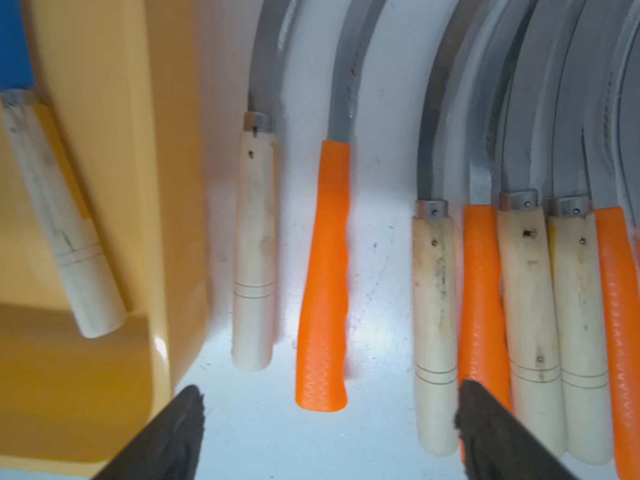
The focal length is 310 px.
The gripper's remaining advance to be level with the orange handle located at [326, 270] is 0.078 metres.
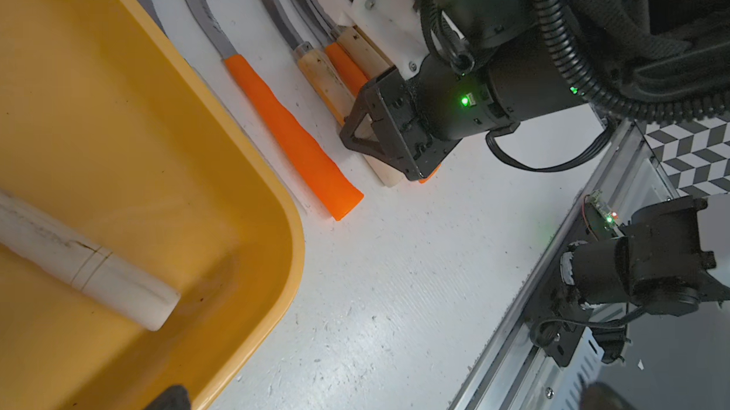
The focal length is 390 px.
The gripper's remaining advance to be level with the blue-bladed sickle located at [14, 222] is 0.094 metres.
